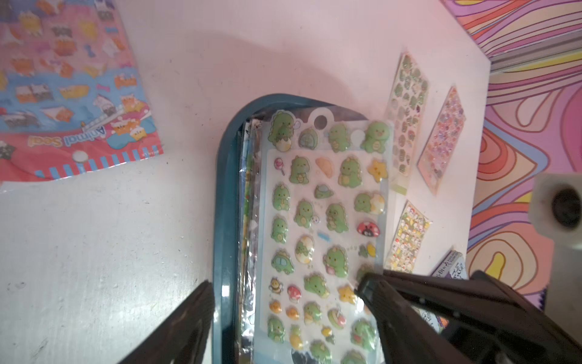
The distance from the camera to the point at (x=411, y=73) is 33.1cm.
The real-world distance between the point at (x=85, y=102) and the point at (x=241, y=229) is approximately 13.6cm.
The distance separating the point at (x=183, y=322) and the point at (x=229, y=72) is roughly 17.6cm.
The distance from the point at (x=411, y=73) to the point at (x=445, y=289) is 32.2cm.
The additional distance from the camera to the point at (x=522, y=108), beyond the point at (x=85, y=102), is 37.6cm.
The picture puts the point at (x=445, y=289) at a depth of 12.4cm.
